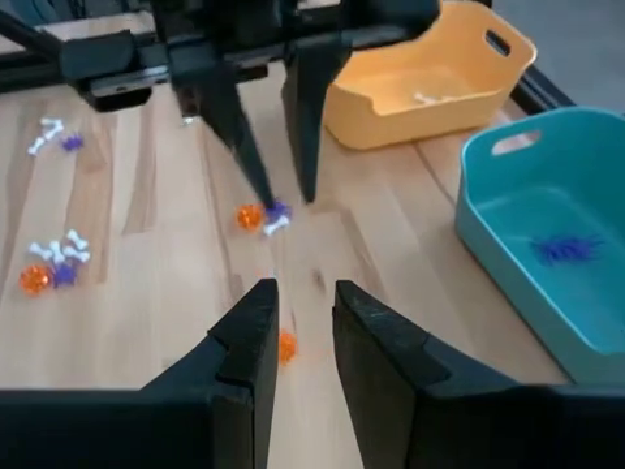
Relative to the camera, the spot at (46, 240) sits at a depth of 360 mm.
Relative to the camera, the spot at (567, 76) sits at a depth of 2073 mm.
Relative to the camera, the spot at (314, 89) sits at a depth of 211 mm.
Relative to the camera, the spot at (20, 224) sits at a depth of 370 mm.
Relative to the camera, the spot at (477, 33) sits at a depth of 480 mm.
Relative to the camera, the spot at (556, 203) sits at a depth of 390 mm.
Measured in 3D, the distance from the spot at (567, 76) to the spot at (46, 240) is 2349 mm.
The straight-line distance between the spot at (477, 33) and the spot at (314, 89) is 357 mm.
